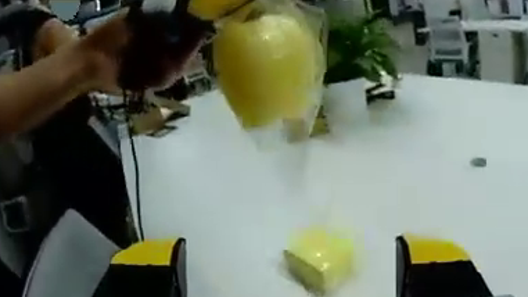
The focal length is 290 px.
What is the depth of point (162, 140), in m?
1.093
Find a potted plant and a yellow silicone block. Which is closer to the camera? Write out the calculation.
Potted plant: at (362, 47), depth ≈ 78.3 cm
Yellow silicone block: at (319, 256), depth ≈ 33.9 cm
Depths: 33.9 < 78.3
Answer: yellow silicone block
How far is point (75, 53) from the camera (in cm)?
24.9
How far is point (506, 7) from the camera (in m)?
3.891
